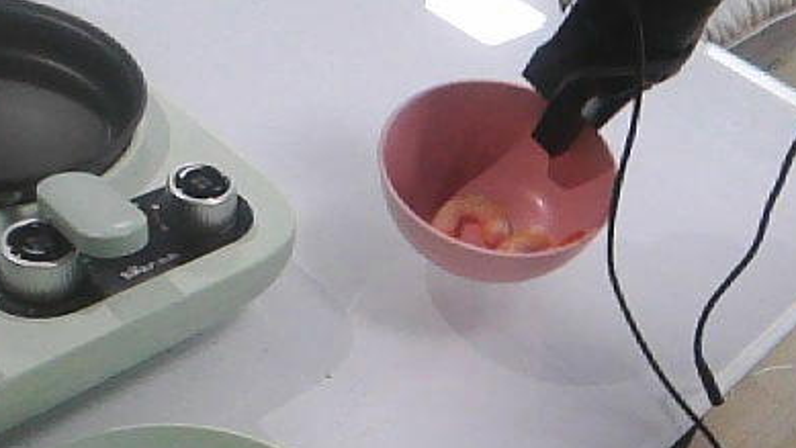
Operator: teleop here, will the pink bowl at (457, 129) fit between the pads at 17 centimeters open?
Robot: Yes.
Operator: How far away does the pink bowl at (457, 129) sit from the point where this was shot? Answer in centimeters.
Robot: 59.3 centimeters.
